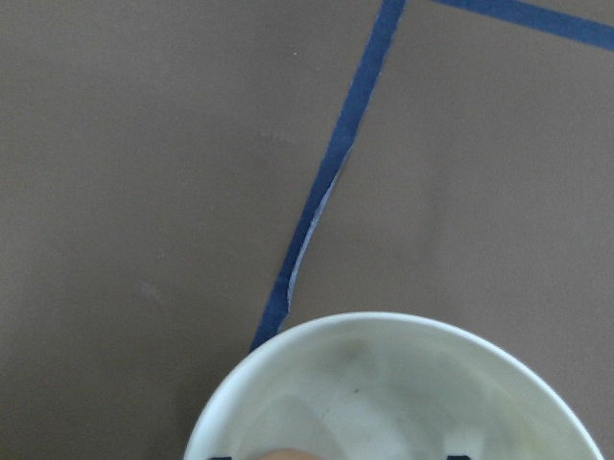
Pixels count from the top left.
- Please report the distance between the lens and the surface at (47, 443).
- 7.4 in
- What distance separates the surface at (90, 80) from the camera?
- 8.0 in
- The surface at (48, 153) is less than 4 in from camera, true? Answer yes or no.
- No
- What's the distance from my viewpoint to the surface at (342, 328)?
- 6.5 in
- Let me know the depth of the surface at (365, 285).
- 7.1 in
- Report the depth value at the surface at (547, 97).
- 7.1 in
